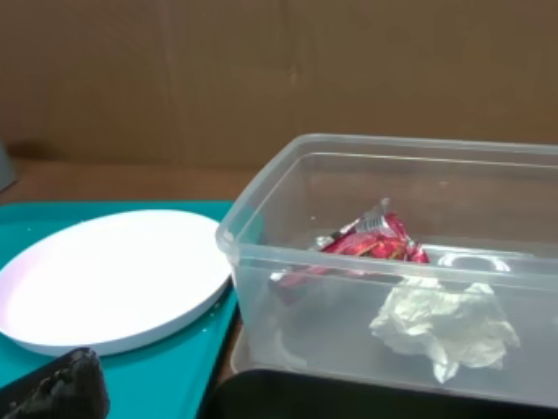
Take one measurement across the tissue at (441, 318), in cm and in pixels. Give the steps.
Real size ≈ 7.4 cm
Endpoints: (397, 288), (502, 360)
Size in pixels = √((502 - 397)² + (360 - 288)²) = 127 px
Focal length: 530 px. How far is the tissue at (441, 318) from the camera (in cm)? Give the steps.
Depth = focal length · real size / size in pixels = 530 · 7.4 / 127 = 30.9 cm
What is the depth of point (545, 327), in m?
0.281
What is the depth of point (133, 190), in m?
0.608
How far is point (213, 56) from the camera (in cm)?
60.4
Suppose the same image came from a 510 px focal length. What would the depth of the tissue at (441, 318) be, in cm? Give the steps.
Depth = focal length · real size / size in pixels = 510 · 7.4 / 127 = 29.7 cm
